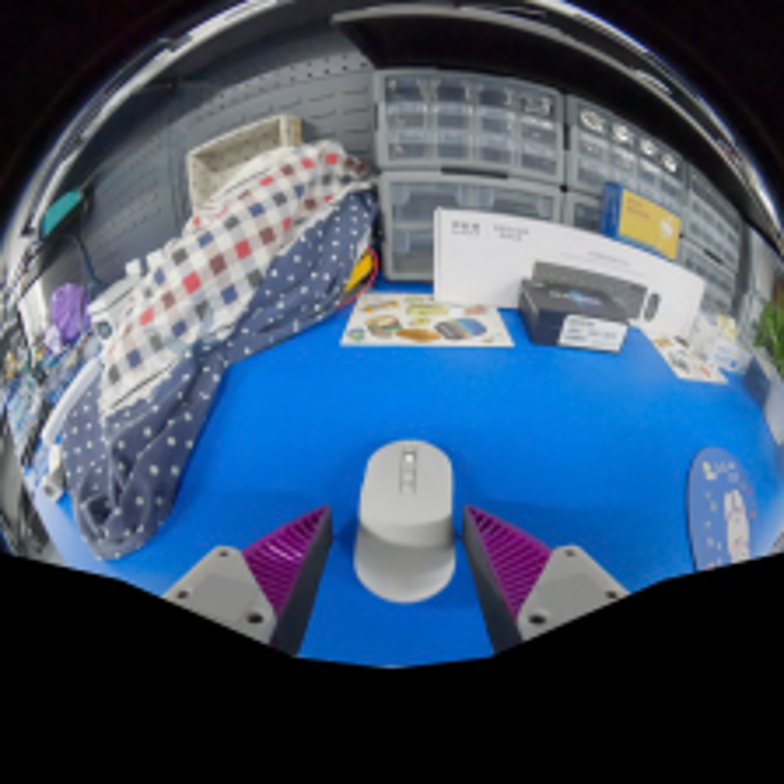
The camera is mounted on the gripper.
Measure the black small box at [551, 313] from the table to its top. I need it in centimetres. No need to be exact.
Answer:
5 centimetres
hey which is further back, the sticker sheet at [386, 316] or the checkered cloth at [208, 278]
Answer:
the sticker sheet
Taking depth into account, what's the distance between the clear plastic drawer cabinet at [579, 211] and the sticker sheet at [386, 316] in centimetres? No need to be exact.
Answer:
35 centimetres
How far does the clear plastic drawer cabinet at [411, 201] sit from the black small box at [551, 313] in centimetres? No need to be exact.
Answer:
26 centimetres
